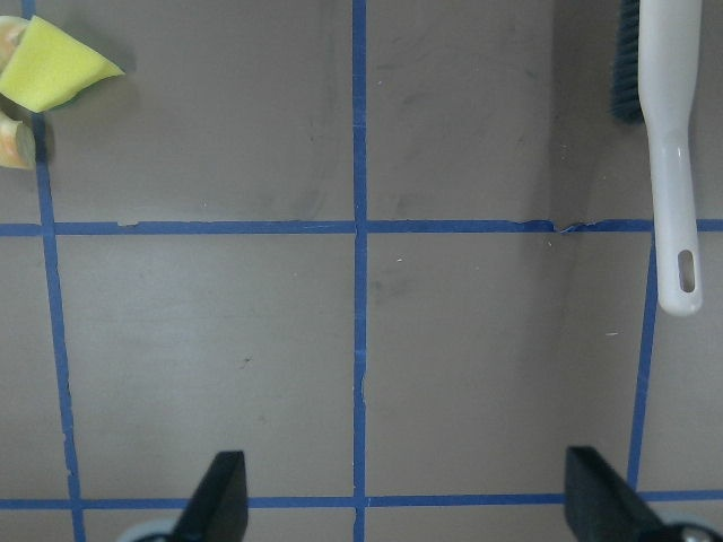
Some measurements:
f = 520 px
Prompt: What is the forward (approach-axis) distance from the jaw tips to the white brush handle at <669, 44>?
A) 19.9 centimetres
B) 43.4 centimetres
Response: A

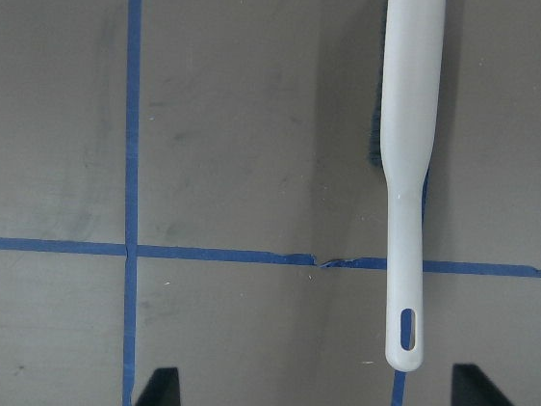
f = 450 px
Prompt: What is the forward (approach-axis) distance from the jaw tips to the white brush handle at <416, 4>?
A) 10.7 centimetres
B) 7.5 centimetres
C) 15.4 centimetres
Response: C

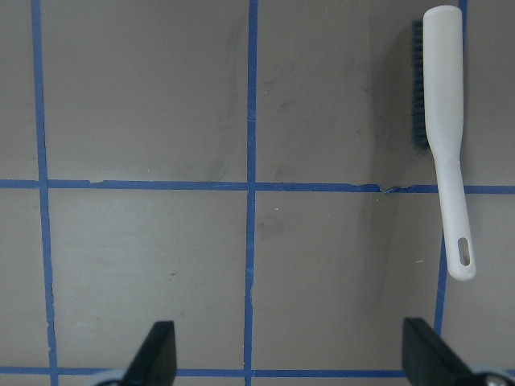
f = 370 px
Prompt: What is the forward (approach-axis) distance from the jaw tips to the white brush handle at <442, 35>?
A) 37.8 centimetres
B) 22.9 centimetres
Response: B

